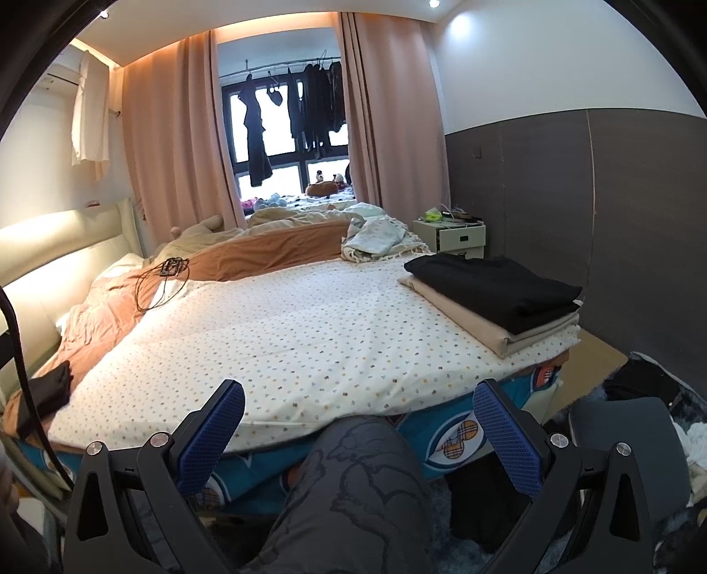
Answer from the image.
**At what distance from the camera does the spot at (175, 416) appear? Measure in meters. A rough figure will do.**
The spot at (175, 416) sits about 0.38 meters away.

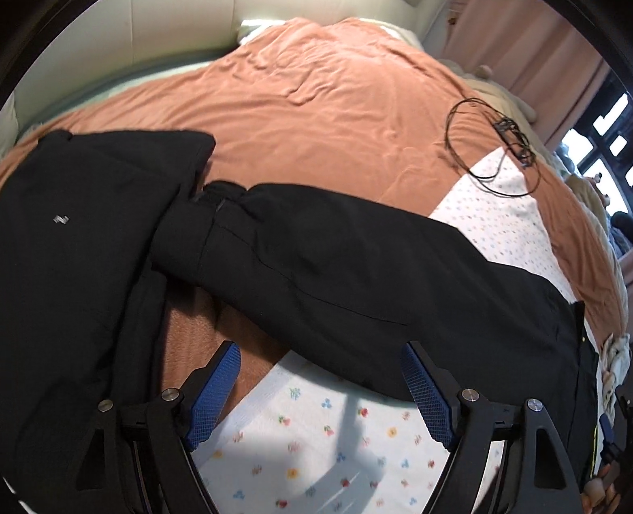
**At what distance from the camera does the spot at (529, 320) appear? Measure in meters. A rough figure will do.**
The spot at (529, 320) sits about 0.25 meters away.

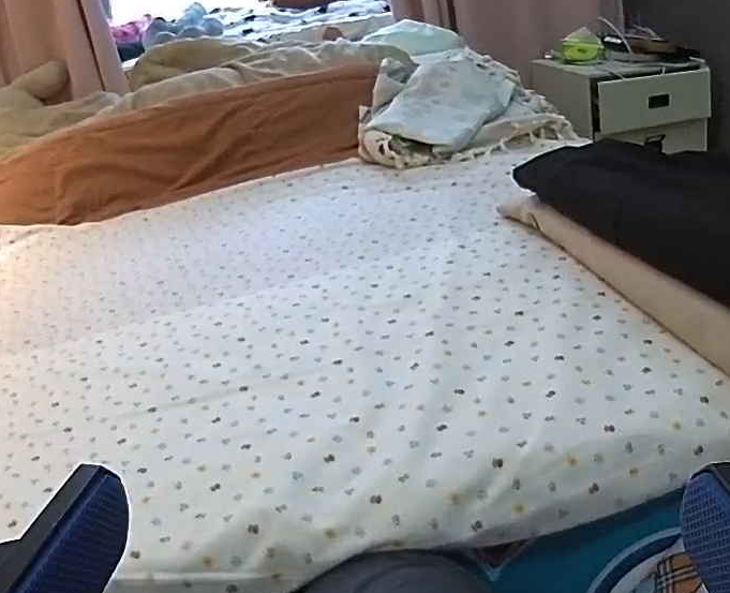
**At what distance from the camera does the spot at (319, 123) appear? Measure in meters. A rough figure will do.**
The spot at (319, 123) sits about 1.27 meters away.

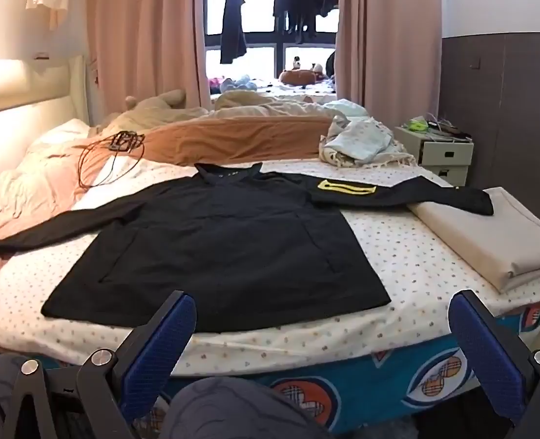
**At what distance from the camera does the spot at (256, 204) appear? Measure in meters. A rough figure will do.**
The spot at (256, 204) sits about 0.78 meters away.

